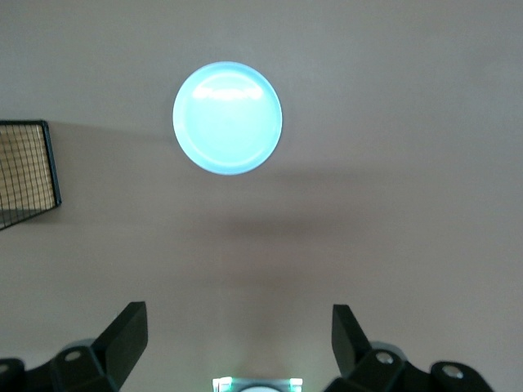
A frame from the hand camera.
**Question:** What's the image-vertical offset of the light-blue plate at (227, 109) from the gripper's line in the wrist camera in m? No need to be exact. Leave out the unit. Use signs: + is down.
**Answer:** -0.17

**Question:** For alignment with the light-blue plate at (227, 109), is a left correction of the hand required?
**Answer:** yes

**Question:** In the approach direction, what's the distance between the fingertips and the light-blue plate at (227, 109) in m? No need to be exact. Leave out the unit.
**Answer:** 0.41

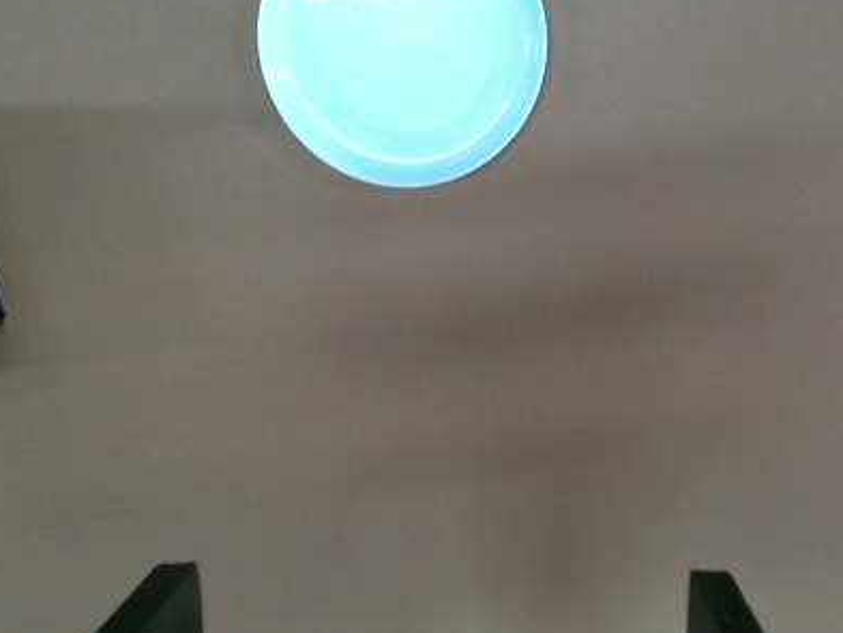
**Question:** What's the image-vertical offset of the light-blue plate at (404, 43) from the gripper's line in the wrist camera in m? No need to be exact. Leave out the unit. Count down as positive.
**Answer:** -0.18

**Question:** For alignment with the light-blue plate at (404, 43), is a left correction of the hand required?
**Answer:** yes

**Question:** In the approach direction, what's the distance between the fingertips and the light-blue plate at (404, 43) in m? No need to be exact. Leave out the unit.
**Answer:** 0.41

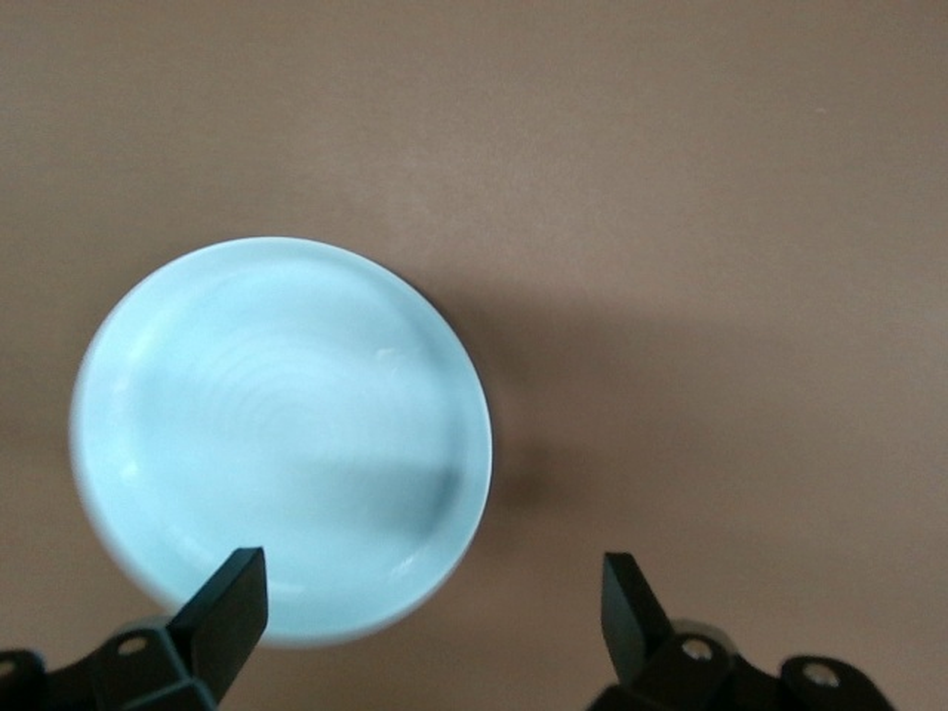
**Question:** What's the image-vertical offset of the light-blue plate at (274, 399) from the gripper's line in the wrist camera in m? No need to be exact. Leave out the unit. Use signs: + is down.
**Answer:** -0.03

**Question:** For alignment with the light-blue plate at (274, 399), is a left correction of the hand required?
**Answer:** yes

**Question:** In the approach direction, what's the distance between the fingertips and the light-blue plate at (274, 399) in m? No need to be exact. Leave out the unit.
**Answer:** 0.11

